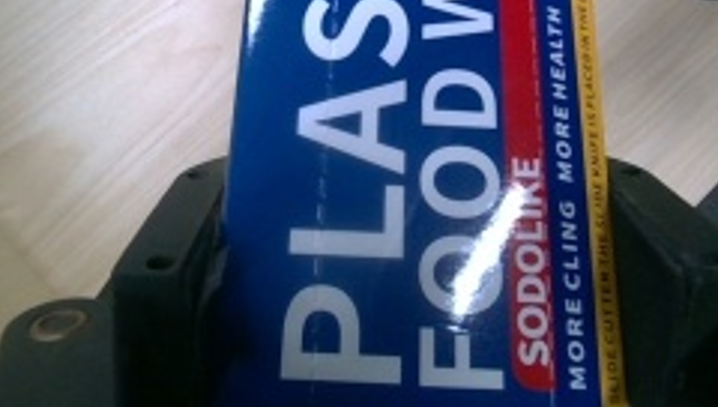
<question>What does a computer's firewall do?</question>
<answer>Filters network traffic</answer>
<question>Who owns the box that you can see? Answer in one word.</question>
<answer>Unknown</answer>
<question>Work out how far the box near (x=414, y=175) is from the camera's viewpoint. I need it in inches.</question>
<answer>3.5 in</answer>
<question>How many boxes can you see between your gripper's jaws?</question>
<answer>There is one box between my gripper's jaws.</answer>
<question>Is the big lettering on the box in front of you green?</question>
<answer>No, the big lettering on the box is white.</answer>
